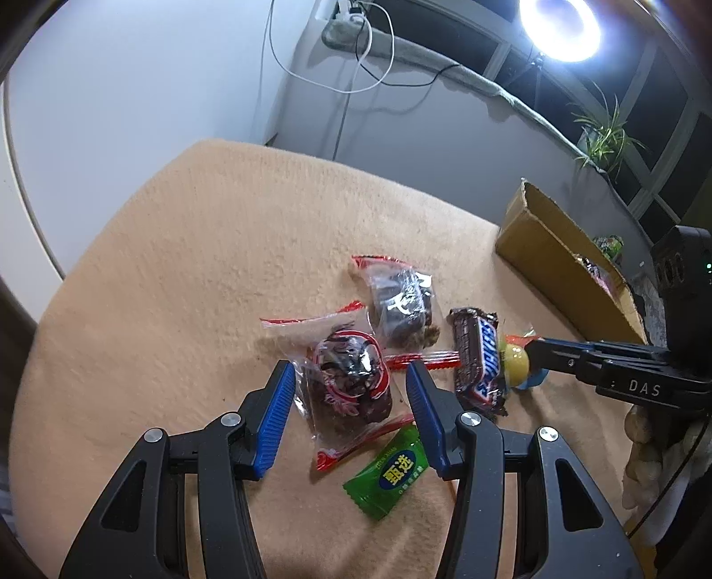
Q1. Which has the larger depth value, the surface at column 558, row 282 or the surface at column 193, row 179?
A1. surface at column 558, row 282

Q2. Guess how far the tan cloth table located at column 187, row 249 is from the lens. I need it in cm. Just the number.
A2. 15.1

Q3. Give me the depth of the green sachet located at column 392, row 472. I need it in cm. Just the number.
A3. 10.3

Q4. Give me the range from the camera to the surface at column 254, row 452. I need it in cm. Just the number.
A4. 6.6

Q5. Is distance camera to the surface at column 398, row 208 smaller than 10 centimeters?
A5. No.

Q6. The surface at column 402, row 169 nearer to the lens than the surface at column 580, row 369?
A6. No.

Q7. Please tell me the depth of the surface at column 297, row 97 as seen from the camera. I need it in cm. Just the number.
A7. 52.5

